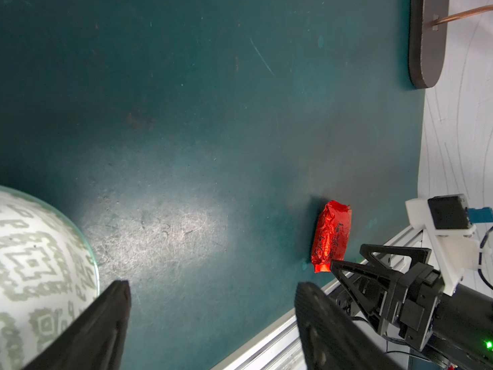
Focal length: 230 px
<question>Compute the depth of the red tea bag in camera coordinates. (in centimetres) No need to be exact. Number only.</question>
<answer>30</answer>
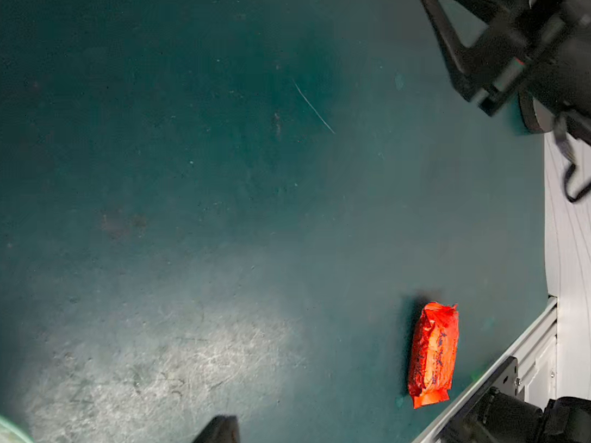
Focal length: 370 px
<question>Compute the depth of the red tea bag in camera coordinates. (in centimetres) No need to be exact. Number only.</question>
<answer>34</answer>
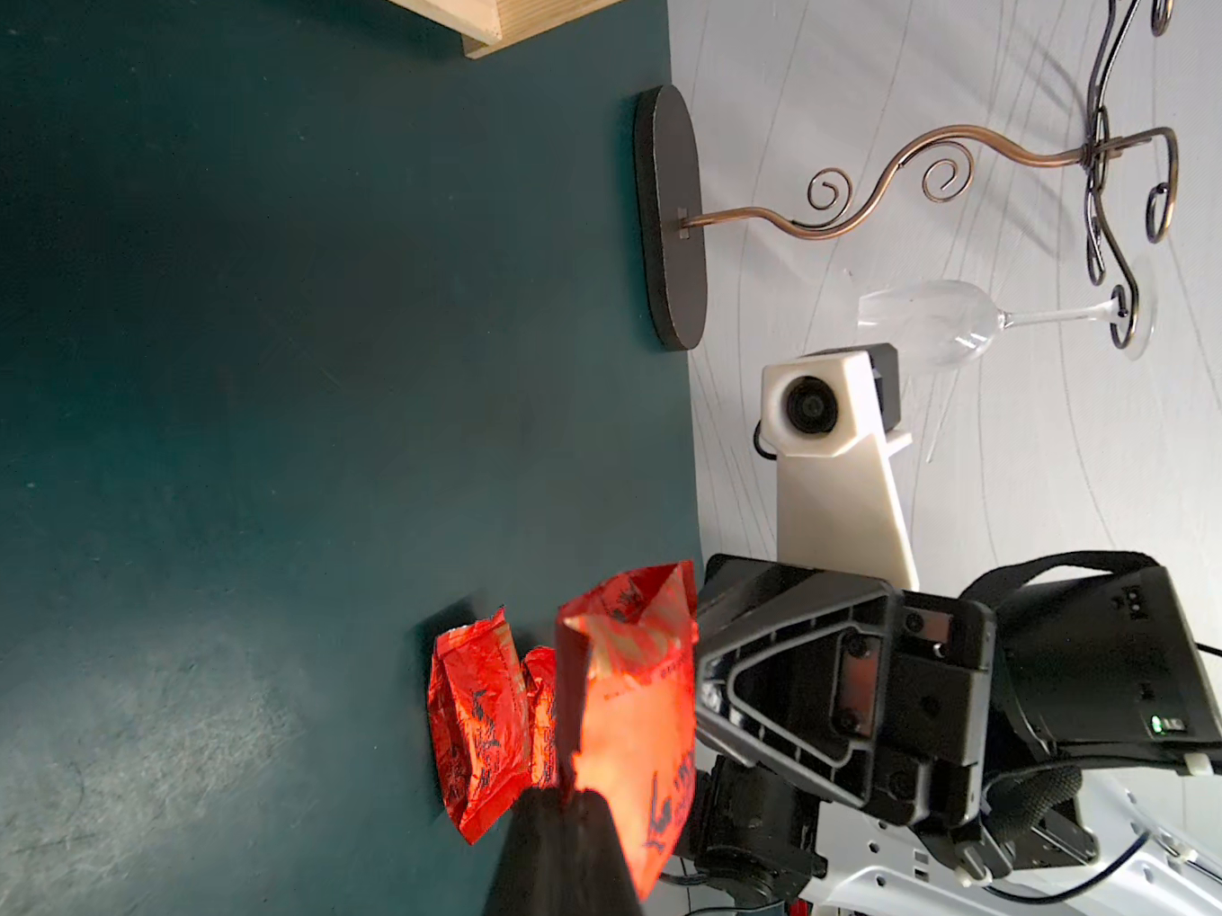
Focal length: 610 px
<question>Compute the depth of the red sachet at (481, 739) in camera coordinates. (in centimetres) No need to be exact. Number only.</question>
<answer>30</answer>
